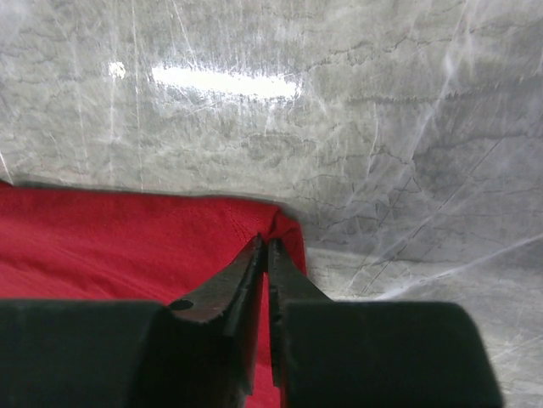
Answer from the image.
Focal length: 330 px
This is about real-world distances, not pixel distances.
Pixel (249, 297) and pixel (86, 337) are 0.052m apart.
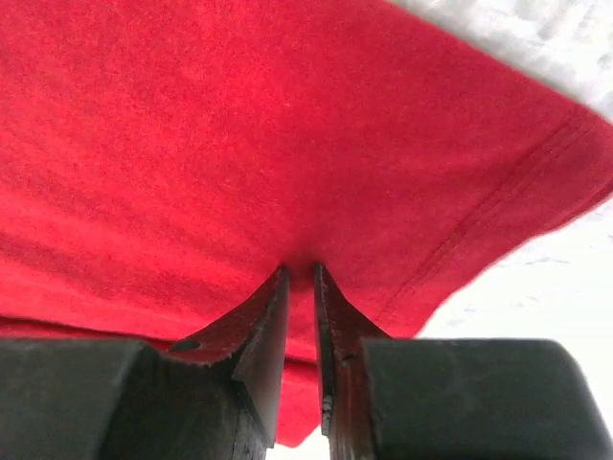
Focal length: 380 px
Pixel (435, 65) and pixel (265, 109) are 0.045m apart.
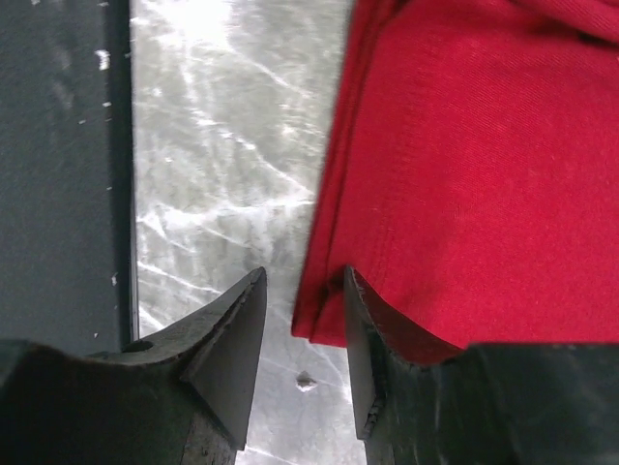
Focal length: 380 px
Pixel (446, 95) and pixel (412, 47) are 0.020m apart.
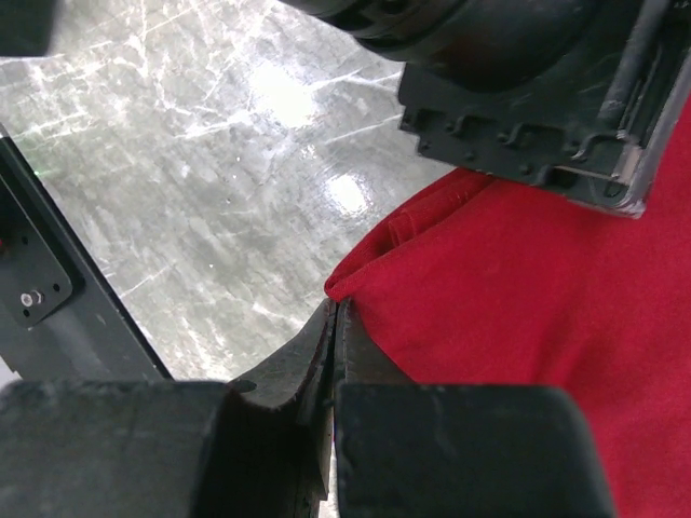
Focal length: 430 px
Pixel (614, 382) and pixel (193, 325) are 0.244m apart.
